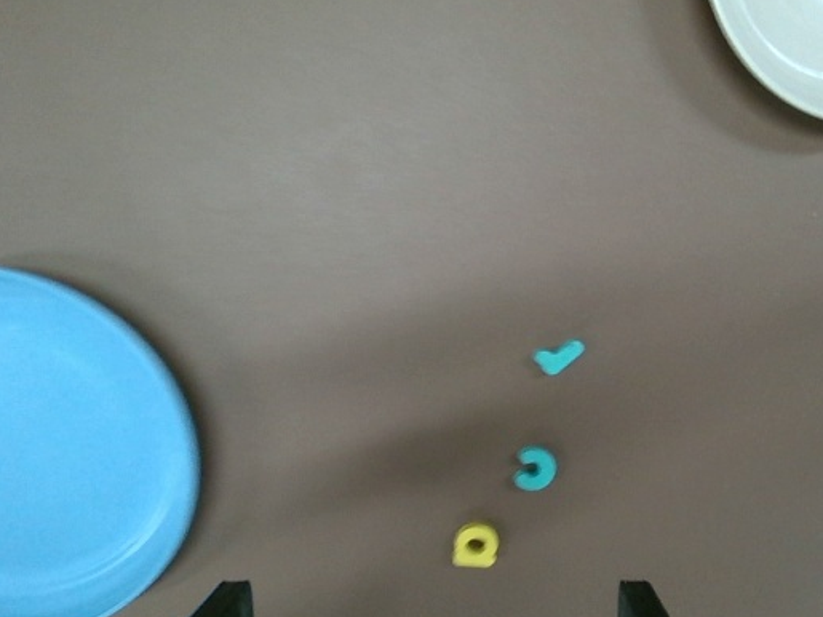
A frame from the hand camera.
left-right and up-down from the gripper's centerline to the blue plate @ (79, 448)	left by 20 centimeters, up by 0 centimeters
the blue plate @ (79, 448) offset from the fingertips along pointing direction	16 centimeters
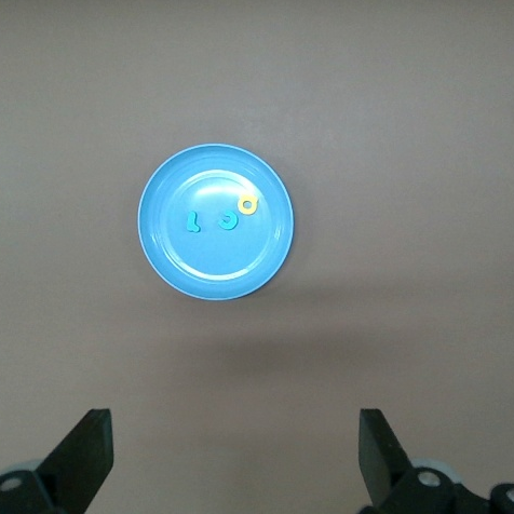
left-right and up-down from the gripper's centerline to the blue plate @ (215, 216)	left by 5 centimeters, up by 8 centimeters
the blue plate @ (215, 216) offset from the fingertips along pointing direction	39 centimeters
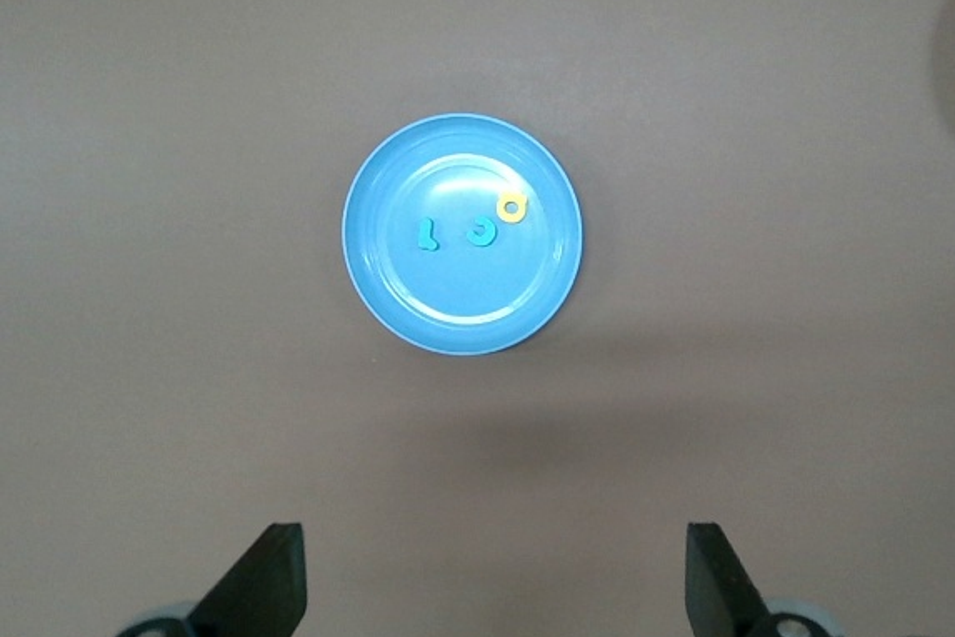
left-right and up-down from the gripper's centerline to the blue plate @ (460, 225)	left by 6 centimeters, up by 8 centimeters
the blue plate @ (460, 225) offset from the fingertips along pointing direction	39 centimeters
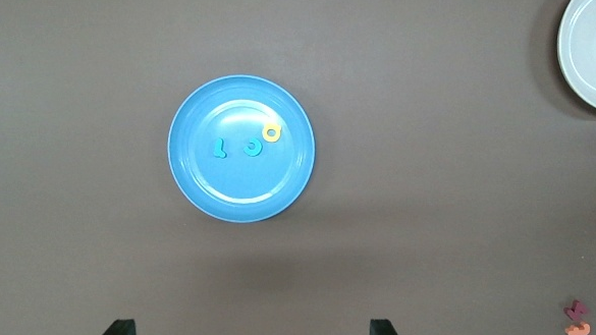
left-right and up-down from the gripper's centerline to the blue plate @ (240, 141)	left by 4 centimeters, up by 8 centimeters
the blue plate @ (240, 141) offset from the fingertips along pointing direction	39 centimeters
